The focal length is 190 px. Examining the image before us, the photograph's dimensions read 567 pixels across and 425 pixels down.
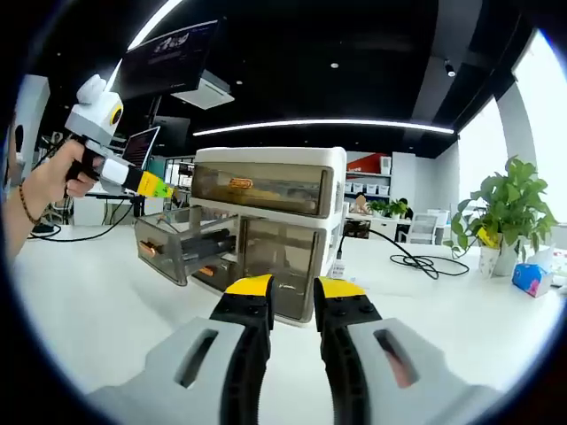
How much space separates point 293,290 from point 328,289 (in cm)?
13.7

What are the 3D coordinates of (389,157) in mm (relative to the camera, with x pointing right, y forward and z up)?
(2759, 4673, 1153)

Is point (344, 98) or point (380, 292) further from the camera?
point (344, 98)

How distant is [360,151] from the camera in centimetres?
507.7

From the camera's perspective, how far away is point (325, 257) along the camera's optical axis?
0.213 m

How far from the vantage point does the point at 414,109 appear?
2.628 meters

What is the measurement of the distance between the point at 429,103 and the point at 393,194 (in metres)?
2.757

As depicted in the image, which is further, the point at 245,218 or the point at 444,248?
the point at 444,248

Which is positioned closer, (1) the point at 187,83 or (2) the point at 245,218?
(2) the point at 245,218

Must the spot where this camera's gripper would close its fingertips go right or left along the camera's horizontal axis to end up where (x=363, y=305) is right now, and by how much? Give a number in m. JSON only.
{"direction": "right", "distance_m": 0.022}

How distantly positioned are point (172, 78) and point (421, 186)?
5.456m

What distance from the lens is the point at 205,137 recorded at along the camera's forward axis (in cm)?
495.4

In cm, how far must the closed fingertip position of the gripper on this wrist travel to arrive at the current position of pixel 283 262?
9.4

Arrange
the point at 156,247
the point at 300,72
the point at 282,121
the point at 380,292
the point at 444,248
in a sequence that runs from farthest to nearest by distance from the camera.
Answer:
the point at 282,121
the point at 300,72
the point at 444,248
the point at 380,292
the point at 156,247

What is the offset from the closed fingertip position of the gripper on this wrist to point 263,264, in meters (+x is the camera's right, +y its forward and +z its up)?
(-0.046, 0.098, -0.029)

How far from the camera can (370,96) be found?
279.3 centimetres

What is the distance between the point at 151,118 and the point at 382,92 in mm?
3267

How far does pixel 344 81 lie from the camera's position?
2.530m

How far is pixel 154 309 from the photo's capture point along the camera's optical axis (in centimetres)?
16.1

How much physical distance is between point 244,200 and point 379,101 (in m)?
3.580

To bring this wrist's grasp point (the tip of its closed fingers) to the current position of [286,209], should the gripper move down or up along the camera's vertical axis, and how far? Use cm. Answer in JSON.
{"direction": "up", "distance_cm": 4.2}

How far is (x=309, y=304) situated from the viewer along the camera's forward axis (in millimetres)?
202

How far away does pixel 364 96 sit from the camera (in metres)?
2.832

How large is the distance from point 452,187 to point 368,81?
9.546 ft

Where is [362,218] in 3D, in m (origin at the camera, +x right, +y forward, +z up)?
(1.148, 2.843, -0.323)

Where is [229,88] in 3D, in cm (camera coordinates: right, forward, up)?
(-117.2, 295.6, 207.7)

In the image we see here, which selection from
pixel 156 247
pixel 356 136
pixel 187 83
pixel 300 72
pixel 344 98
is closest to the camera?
pixel 156 247
